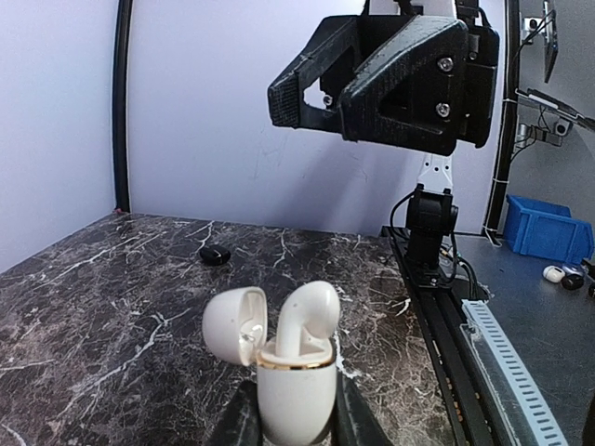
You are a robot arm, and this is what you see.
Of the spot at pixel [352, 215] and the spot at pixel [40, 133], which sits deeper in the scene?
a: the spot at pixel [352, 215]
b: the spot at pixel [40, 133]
a: the spot at pixel [352, 215]
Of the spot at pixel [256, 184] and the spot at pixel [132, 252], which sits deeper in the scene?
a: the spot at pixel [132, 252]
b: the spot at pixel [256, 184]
b: the spot at pixel [256, 184]
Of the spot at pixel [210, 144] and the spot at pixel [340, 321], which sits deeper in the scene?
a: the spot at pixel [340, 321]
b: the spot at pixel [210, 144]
b: the spot at pixel [210, 144]
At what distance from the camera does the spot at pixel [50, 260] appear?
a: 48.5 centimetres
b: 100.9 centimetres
a: 48.5 centimetres
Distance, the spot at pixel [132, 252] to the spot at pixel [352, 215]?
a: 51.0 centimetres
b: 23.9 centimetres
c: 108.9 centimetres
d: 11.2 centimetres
a: 51.0 centimetres
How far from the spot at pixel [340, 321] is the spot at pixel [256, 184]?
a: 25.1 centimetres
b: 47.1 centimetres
b: 47.1 centimetres
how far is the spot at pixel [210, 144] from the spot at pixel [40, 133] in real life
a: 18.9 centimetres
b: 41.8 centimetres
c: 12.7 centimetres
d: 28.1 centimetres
b: 41.8 centimetres
